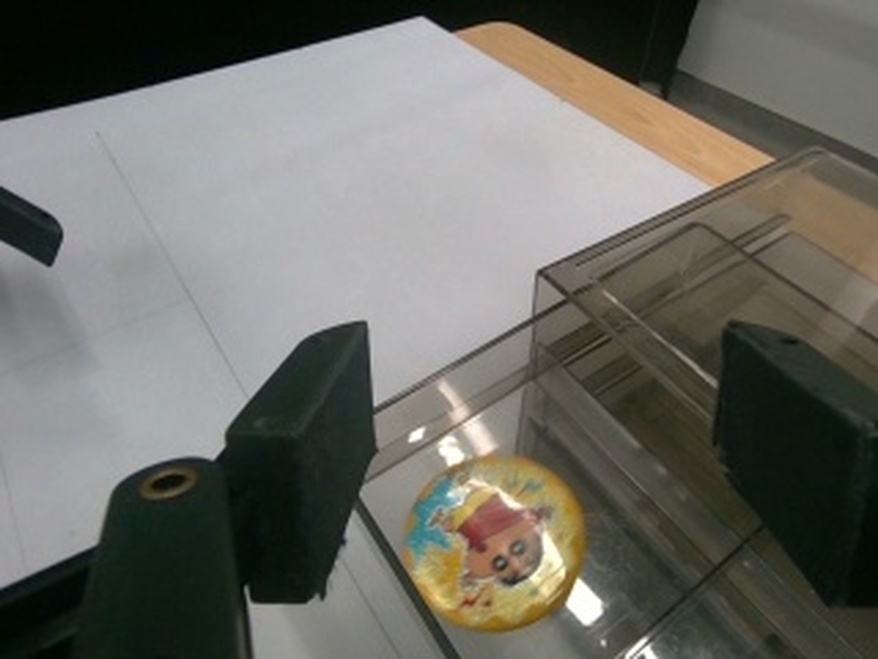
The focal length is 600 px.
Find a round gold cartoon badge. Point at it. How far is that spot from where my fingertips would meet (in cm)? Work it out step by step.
Where the fingertips would meet: pixel (537, 363), depth ≈ 11.2 cm
Round gold cartoon badge: pixel (492, 556), depth ≈ 13.9 cm
Forward = object depth − fingertip depth = 13.9 − 11.2 = 2.7 cm
Right of the fingertips ≈ -0.8 cm
Down from the fingertips ≈ 4.6 cm
Straight-line distance = √(forward² + right² + down²) = √(2.7² + (-0.8)² + 4.6²) = 5.4 cm
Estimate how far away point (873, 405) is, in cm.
7.4
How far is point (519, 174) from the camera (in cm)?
38.4
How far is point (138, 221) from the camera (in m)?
0.342
